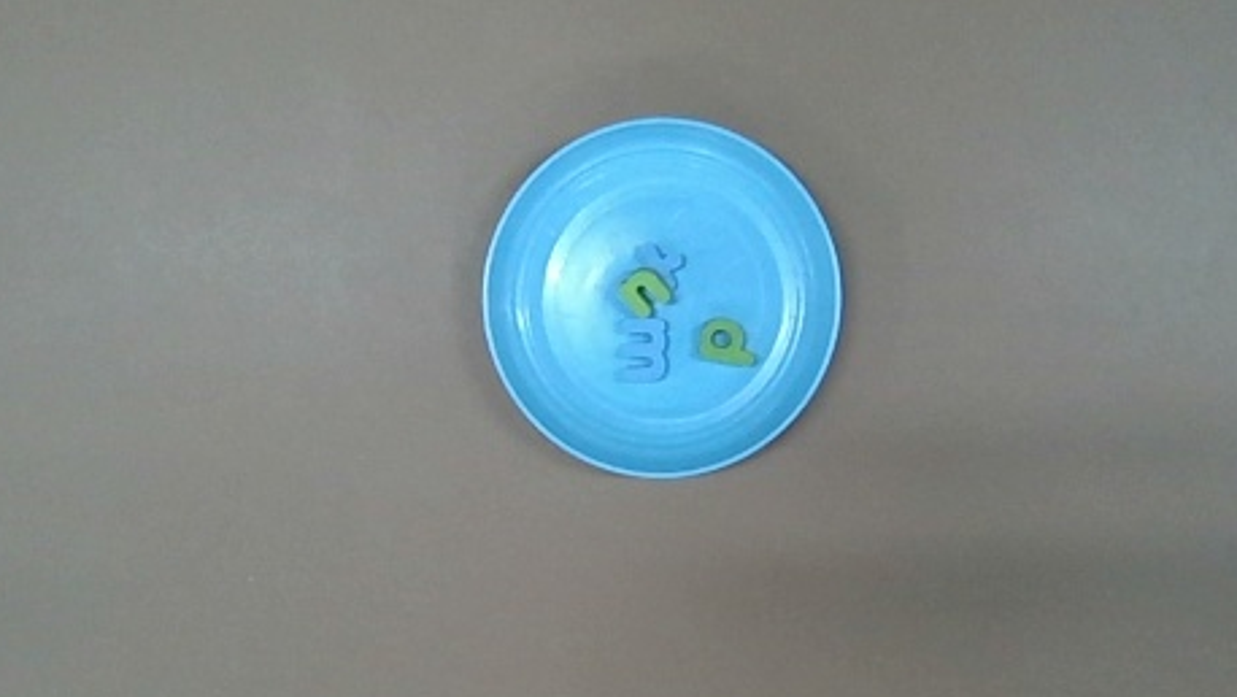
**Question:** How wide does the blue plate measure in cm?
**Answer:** 19.8 centimetres

